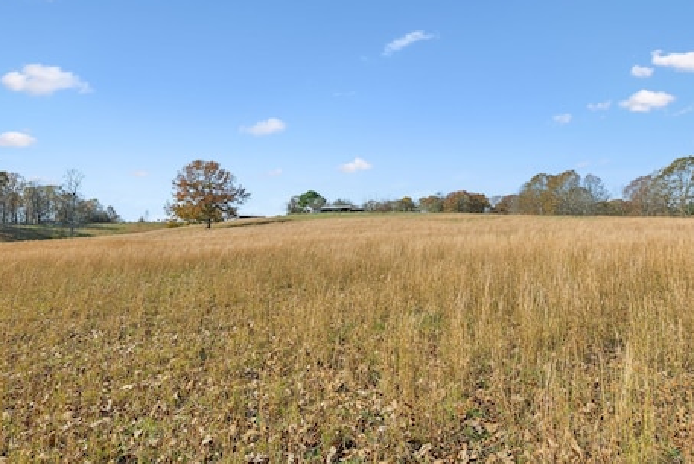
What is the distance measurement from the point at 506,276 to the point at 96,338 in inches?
379

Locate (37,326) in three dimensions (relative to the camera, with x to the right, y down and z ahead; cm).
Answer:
(-740, 226, 918)

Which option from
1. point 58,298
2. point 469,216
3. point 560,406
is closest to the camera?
point 560,406

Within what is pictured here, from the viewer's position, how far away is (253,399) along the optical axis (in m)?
5.76

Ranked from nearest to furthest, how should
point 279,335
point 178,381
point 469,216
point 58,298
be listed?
1. point 178,381
2. point 279,335
3. point 58,298
4. point 469,216

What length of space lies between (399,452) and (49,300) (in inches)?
446

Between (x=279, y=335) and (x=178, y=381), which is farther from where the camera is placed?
(x=279, y=335)

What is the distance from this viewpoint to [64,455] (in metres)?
4.71

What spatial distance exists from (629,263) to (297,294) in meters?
8.30

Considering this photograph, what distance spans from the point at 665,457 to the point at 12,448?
291 inches

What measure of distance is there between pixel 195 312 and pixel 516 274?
26.5 feet

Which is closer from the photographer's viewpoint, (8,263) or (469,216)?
(8,263)

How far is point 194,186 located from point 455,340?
5416 cm

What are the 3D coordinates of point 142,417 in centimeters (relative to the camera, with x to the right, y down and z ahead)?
(-287, 261, 544)

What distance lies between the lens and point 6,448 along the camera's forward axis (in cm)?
489

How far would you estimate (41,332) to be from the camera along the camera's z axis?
347 inches

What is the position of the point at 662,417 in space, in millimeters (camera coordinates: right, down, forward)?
(3498, 2072, 4582)

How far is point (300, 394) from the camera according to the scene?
5.83m

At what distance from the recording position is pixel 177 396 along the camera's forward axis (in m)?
5.91

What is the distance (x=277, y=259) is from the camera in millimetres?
14753

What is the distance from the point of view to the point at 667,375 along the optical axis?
18.2 feet

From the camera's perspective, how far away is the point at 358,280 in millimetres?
11486
